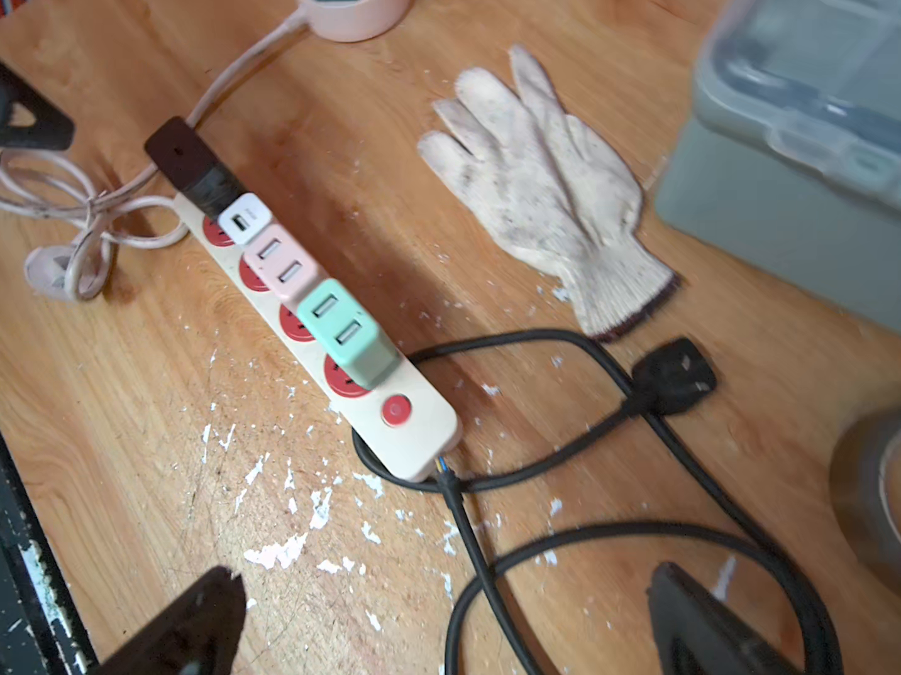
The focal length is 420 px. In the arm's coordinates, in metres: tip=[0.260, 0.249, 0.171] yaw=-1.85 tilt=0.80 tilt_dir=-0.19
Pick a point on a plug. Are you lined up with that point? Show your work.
Plug: pixel (344, 328)
Where the gripper would land, going straight down: (466, 538)
Offset right in the image ≈ -0.053 m
Offset up in the image ≈ 0.087 m
Image right, in the arm's axes = (cos(yaw), sin(yaw)) = (cos(-1.85), sin(-1.85)) = (-0.276, -0.961)
Image up, in the arm's axes = (-sin(yaw), cos(yaw)) = (0.961, -0.276)
Move = offset right · image right + offset up · image up = -0.053 · (-0.276, -0.961) + 0.087 · (0.961, -0.276) = (0.098, 0.027) m
Target = tip + move = (0.260, 0.249) + (0.098, 0.027) = (0.358, 0.276) m
Distance to move = √(0.098² + 0.027²) = 0.102 m
Lined up (within 0.02 m)? 0.102 ≥ 0.02, so no
